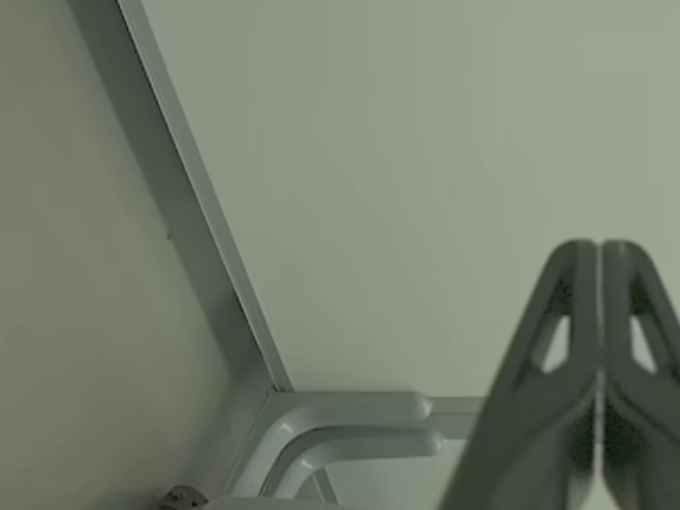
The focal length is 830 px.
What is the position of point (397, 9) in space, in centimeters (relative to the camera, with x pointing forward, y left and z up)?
(65.3, -4.4, 19.4)

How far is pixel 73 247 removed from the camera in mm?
775

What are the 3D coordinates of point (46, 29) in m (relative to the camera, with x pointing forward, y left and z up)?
(0.743, 0.231, 0.185)

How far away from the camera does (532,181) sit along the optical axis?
708 millimetres

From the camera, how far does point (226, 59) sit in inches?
28.80

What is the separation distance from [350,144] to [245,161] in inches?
4.04

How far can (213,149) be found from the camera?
2.594 feet

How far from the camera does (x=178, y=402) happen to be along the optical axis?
0.91 metres

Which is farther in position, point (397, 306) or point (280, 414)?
point (280, 414)

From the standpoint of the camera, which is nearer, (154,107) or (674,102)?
(674,102)

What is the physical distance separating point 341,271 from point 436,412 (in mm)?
207

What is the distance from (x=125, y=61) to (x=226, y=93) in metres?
0.14

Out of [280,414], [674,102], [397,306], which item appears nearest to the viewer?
[674,102]

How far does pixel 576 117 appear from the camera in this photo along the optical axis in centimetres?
65.6

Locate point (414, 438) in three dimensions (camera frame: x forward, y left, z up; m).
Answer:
(0.939, -0.083, -0.204)

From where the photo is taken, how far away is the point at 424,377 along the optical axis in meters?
0.89

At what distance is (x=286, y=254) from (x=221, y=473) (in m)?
0.29

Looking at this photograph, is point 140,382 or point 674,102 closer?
point 674,102

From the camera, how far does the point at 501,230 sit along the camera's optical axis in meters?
0.75

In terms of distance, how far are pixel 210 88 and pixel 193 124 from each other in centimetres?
4.2

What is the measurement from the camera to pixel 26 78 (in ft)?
2.39

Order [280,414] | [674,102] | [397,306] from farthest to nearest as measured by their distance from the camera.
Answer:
1. [280,414]
2. [397,306]
3. [674,102]

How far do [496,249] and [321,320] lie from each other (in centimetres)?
21.1
